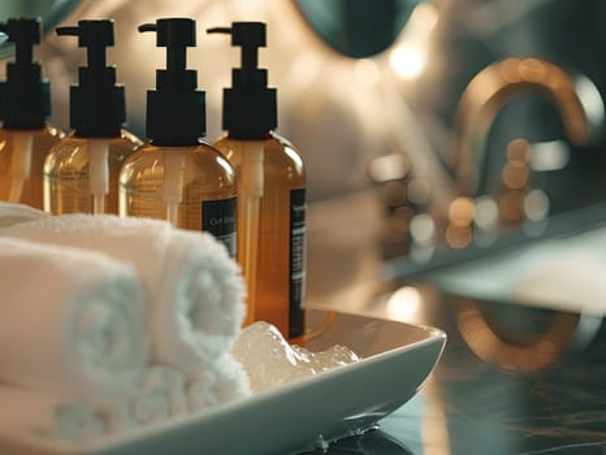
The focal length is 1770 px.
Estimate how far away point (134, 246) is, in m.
0.874
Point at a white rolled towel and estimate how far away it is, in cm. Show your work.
Position in the image: (165, 277)
Edge pixels: (46, 217), (238, 332)
Size in the image = √((238 − 46)² + (332 − 217)²) = 224 px
Physical size ≈ 11.0 cm
Depth = focal length × physical size ÷ size in the image = 1770 × 11.0 ÷ 224 = 86.9 cm
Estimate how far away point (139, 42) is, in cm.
134.4
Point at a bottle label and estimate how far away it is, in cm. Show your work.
Position in the image: (297, 261)
Edge pixels: (297, 336), (298, 190)
Size in the image = √((298 − 297)² + (336 − 190)²) = 146 px
Physical size ≈ 9.3 cm
Depth = focal length × physical size ÷ size in the image = 1770 × 9.3 ÷ 146 = 112.7 cm
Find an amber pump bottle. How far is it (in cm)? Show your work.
Position in the image: (265, 189)
Edge pixels: (242, 22), (289, 337)
Size in the image = √((289 − 242)² + (337 − 22)²) = 318 px
Physical size ≈ 20.3 cm
Depth = focal length × physical size ÷ size in the image = 1770 × 20.3 ÷ 318 = 113.0 cm
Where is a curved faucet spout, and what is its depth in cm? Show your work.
Position in the image: (502, 91)
Edge pixels: (455, 133), (589, 81)
Size in the image = √((589 − 455)² + (133 − 81)²) = 144 px
Physical size ≈ 14.5 cm
Depth = focal length × physical size ÷ size in the image = 1770 × 14.5 ÷ 144 = 178.2 cm
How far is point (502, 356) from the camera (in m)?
1.269
